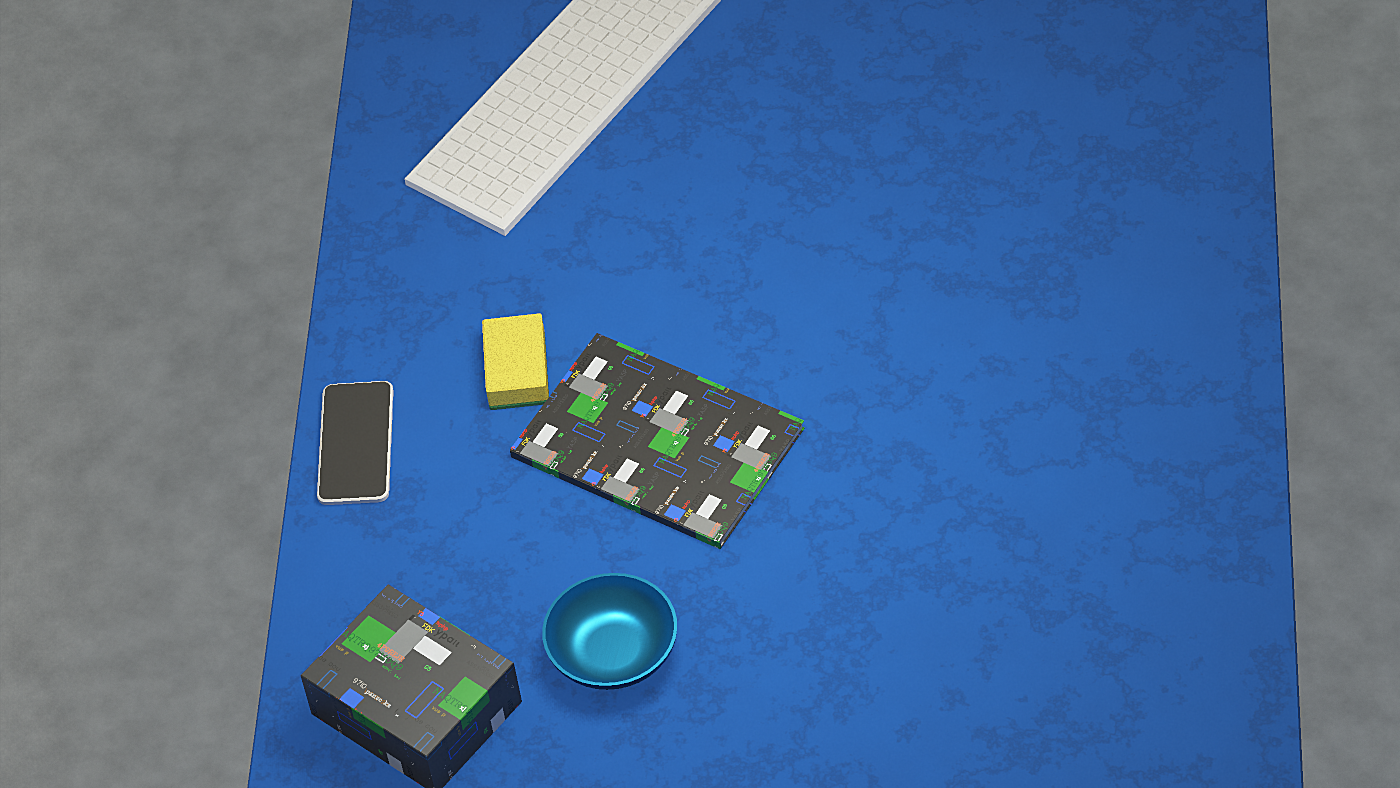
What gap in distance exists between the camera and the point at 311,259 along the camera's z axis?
17.831ft

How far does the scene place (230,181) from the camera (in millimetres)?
5529

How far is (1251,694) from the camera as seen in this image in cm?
382.6

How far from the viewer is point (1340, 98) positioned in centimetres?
545.9

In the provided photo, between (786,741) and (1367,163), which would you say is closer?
(786,741)

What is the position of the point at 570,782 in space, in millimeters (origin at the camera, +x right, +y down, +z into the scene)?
(-120, 359, 3828)

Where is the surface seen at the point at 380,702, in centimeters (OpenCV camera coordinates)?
(-29.4, 28.4, 381.7)

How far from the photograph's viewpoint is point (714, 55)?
4360 millimetres

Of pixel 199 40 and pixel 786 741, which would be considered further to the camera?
pixel 199 40

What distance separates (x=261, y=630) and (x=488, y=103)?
3.330 feet

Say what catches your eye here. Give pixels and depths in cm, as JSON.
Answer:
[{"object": "keyboard", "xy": [552, 105], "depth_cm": 431.3}, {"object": "sponge", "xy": [515, 361], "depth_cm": 409.2}]

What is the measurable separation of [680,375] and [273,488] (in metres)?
1.244

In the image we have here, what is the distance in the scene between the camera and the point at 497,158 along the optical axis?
427.5cm

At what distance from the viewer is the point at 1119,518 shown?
3.958 metres

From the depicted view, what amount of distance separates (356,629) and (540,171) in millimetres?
615

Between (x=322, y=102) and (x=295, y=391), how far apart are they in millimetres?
491

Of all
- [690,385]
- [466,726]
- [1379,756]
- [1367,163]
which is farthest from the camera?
[1367,163]

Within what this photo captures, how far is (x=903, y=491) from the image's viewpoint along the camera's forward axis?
3998 millimetres
